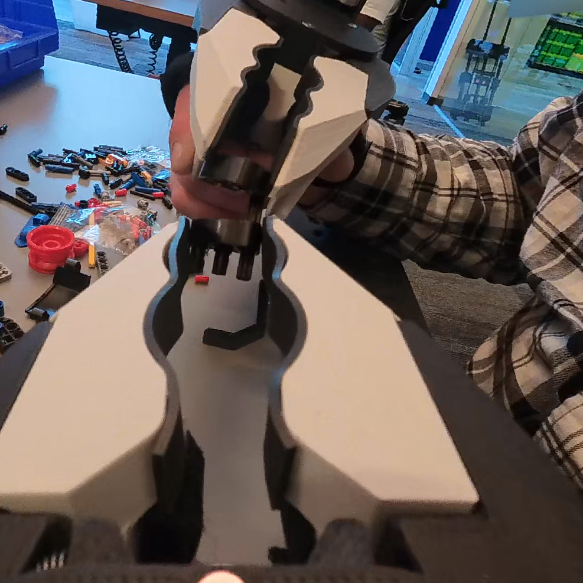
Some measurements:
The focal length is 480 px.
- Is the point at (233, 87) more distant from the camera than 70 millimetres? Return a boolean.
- True
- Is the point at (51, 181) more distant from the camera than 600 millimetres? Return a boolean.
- False
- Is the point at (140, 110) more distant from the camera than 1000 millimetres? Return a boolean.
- False
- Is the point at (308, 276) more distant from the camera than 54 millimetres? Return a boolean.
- True
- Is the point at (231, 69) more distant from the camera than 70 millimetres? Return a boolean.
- True
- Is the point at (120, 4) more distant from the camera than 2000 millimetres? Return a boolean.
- False
